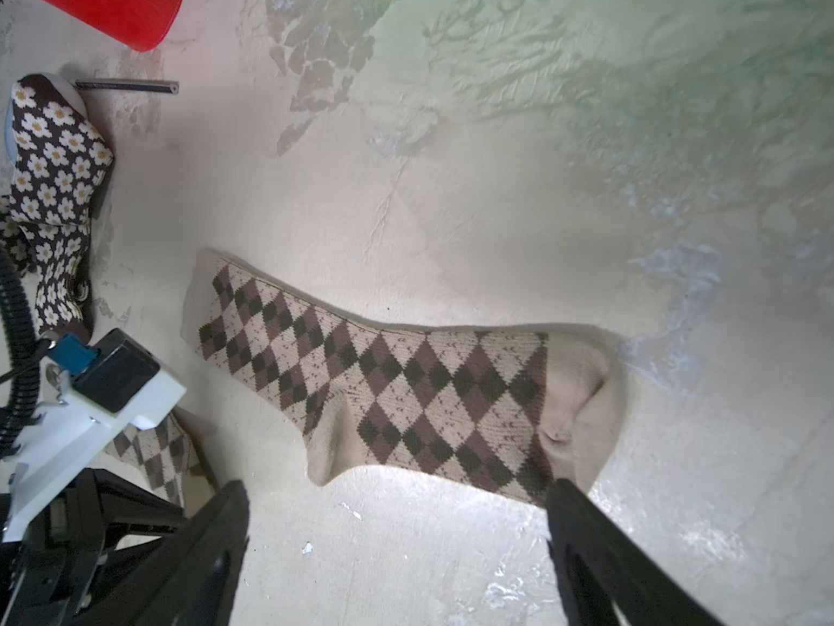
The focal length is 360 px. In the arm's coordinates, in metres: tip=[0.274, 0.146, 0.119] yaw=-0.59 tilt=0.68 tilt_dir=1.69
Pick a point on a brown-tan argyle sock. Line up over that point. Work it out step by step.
Brown-tan argyle sock: pixel (491, 408)
Going straight down, the gripper lands at: (493, 412)
Error right in the picture ≈ -0.001 m
Error up in the picture ≈ 0.002 m
Picture right, in the arm's axes = (cos(yaw), sin(yaw)) = (cos(-0.59), sin(-0.59)) = (0.831, -0.556)
Picture up, in the arm's axes = (-sin(yaw), cos(yaw)) = (0.556, 0.831)
Move = error right · picture right + error up · picture up = -0.001 · (0.831, -0.556) + 0.002 · (0.556, 0.831) = (0.000, 0.002) m
Target = tip + move = (0.274, 0.146) + (0.000, 0.002) = (0.274, 0.148) m
Length of the move = √(0.000² + 0.002²) = 0.002 m
Lined up before the move (within 0.02 m)? 0.002 < 0.02, so yes
